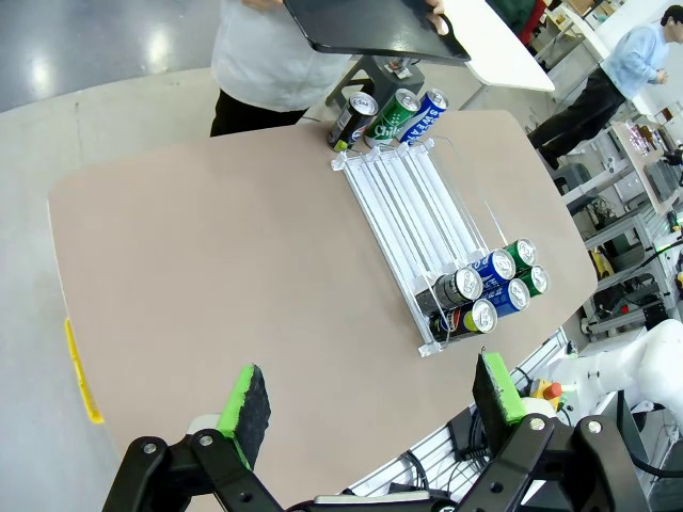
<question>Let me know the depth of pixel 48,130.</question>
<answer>50.8 inches</answer>
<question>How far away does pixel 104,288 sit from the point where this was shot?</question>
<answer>18.2 inches</answer>
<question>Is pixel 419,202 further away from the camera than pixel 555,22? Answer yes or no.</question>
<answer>No</answer>
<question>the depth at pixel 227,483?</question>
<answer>3.3 inches</answer>
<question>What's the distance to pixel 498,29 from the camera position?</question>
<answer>53.8 inches</answer>
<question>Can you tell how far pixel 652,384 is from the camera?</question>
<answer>24.1 inches</answer>
